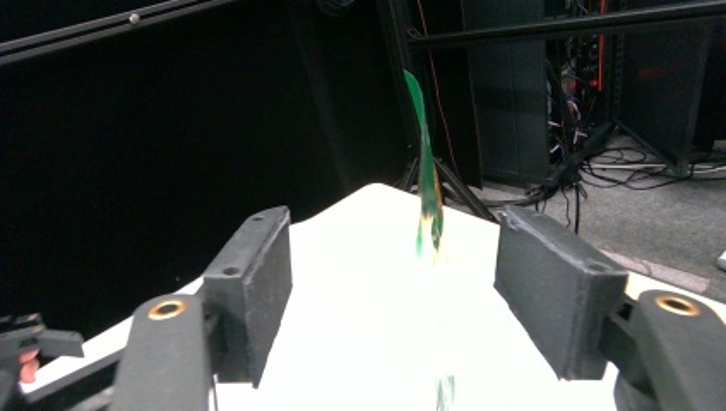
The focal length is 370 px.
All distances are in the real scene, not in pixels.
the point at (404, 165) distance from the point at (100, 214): 1.2 m
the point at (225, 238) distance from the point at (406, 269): 1.0 m
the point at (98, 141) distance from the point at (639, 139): 2.1 m
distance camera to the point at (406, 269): 0.4 m
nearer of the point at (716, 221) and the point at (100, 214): The point at (100, 214)
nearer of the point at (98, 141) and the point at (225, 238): The point at (98, 141)
